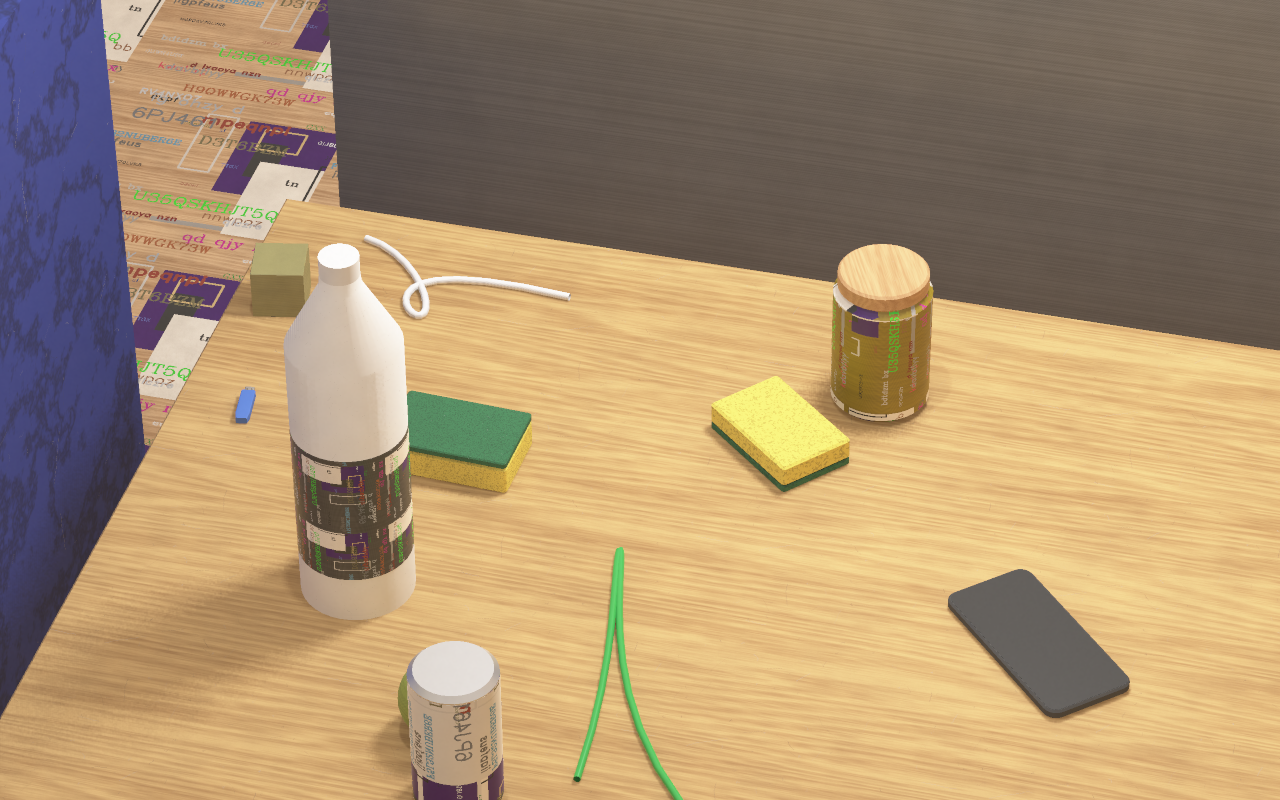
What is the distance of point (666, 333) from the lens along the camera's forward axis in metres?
3.602

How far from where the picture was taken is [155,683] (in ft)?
10.741

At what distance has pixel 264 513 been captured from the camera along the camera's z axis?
3426 mm

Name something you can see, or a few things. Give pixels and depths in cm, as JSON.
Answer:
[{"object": "phone", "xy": [1038, 643], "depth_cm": 329.0}, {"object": "can", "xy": [455, 723], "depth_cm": 309.2}]

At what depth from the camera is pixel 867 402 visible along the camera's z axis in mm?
3492

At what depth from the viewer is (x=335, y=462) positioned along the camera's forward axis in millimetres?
3232

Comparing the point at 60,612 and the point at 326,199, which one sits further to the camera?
the point at 326,199

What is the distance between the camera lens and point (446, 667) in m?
3.104

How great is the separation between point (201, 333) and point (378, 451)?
1466mm

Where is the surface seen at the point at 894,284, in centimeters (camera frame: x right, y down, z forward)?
(19.9, -9.0, 344.2)

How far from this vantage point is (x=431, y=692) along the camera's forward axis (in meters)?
3.084

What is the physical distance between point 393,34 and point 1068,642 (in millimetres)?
903

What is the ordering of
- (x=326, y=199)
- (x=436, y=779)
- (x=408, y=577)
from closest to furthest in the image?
(x=436, y=779)
(x=408, y=577)
(x=326, y=199)

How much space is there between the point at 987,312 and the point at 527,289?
38.0cm

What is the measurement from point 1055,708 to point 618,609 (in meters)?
0.342

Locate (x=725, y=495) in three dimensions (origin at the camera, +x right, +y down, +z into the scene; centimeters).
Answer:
(6.7, 7.5, 344.0)

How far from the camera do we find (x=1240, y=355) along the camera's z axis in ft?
11.726
